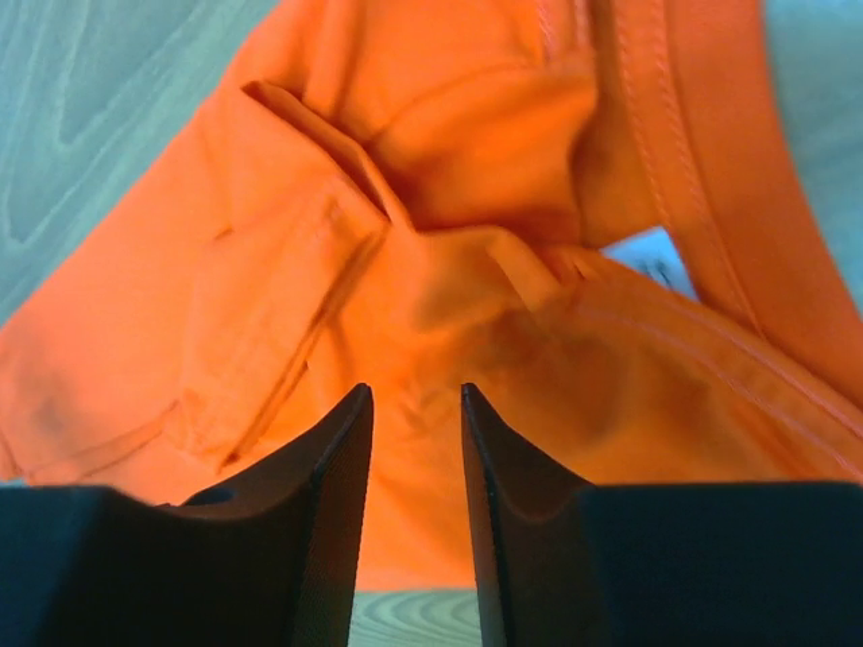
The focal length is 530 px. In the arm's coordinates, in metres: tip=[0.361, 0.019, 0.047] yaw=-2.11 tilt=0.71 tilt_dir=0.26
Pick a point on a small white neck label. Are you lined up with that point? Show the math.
Small white neck label: at (649, 252)
Where the gripper would land if lowered vertically: (454, 364)
Offset right in the picture ≈ 0.051 m
Offset up in the picture ≈ 0.041 m
Picture right, in the arm's axes = (cos(yaw), sin(yaw)) = (cos(-2.11), sin(-2.11)) = (-0.513, -0.858)
Picture up, in the arm's axes = (-sin(yaw), cos(yaw)) = (0.858, -0.513)
Move = offset right · picture right + offset up · picture up = 0.051 · (-0.513, -0.858) + 0.041 · (0.858, -0.513) = (0.009, -0.065) m
Goal = tip + move = (0.361, 0.019) + (0.009, -0.065) = (0.370, -0.046) m
Length of the move = √(0.009² + (-0.065)²) = 0.066 m
Lined up (within 0.02 m)? 0.066 ≥ 0.02, so no
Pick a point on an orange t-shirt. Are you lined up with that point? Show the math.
Orange t-shirt: at (391, 198)
Where the gripper would land if lowered vertically: (454, 364)
Offset right in the picture ≈ -0.011 m
Offset up in the picture ≈ 0.053 m
Picture right, in the arm's axes = (cos(yaw), sin(yaw)) = (cos(-2.11), sin(-2.11)) = (-0.513, -0.858)
Picture up, in the arm's axes = (-sin(yaw), cos(yaw)) = (0.858, -0.513)
Move = offset right · picture right + offset up · picture up = -0.011 · (-0.513, -0.858) + 0.053 · (0.858, -0.513) = (0.051, -0.018) m
Goal = tip + move = (0.361, 0.019) + (0.051, -0.018) = (0.412, 0.001) m
Length of the move = √(0.051² + (-0.018)²) = 0.054 m
Lined up (within 0.02 m)? 0.054 ≥ 0.02, so no
